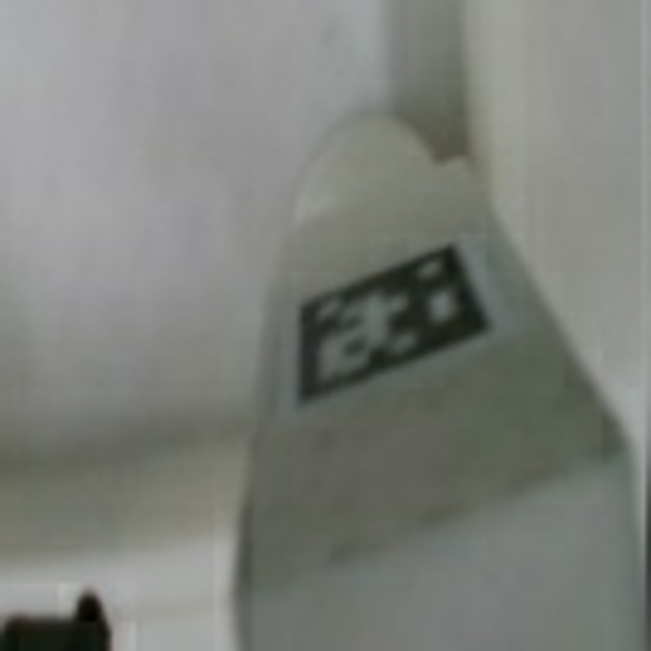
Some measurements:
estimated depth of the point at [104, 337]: 15.5 centimetres
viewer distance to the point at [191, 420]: 15.8 centimetres
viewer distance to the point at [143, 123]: 14.7 centimetres
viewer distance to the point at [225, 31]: 14.4 centimetres
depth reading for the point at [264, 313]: 15.4 centimetres
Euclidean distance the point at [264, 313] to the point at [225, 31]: 3.2 centimetres
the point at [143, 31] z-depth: 14.4 centimetres
